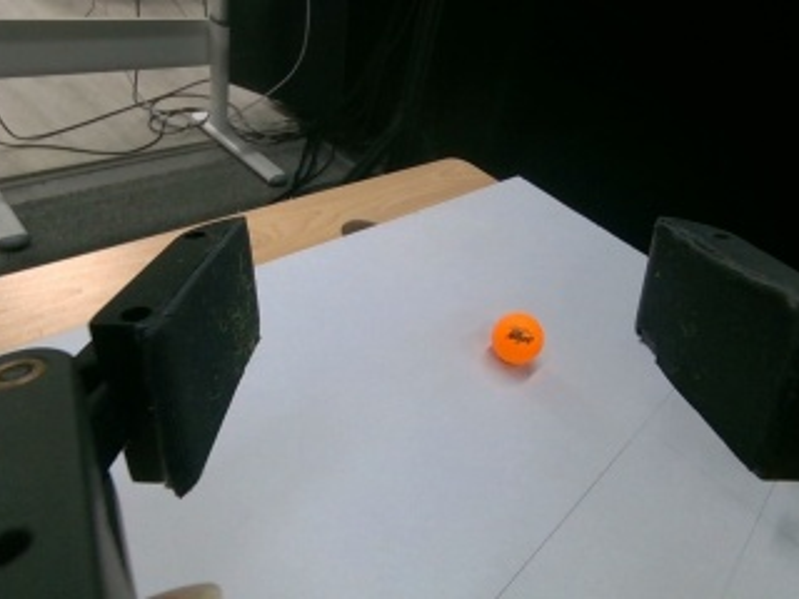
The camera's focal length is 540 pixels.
Relative to the camera, the orange ping-pong ball sits at a depth of 41.1 centimetres.
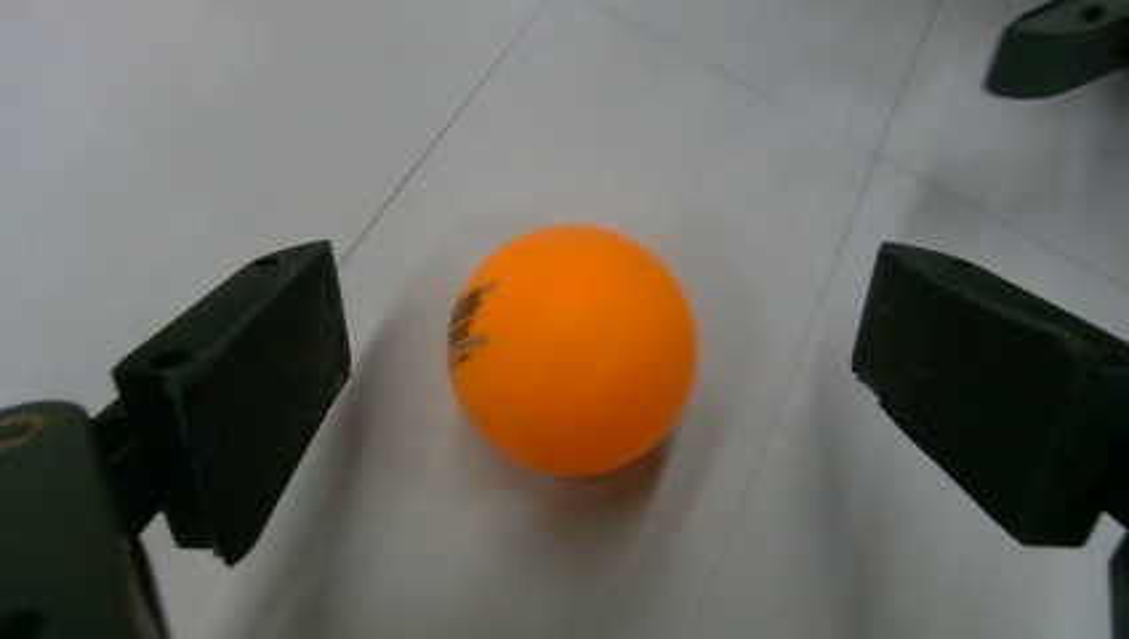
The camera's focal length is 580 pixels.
Relative to the camera, the orange ball sits at a depth of 7.8 centimetres.
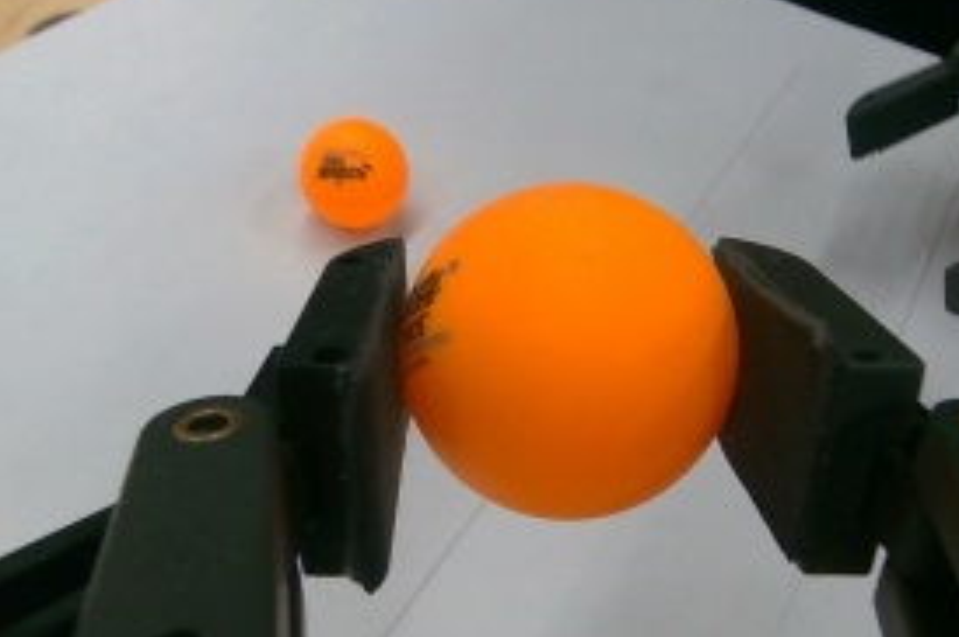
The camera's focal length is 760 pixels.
Relative to the camera, the ball near (x=355, y=159) sits at a depth of 26.5 centimetres.
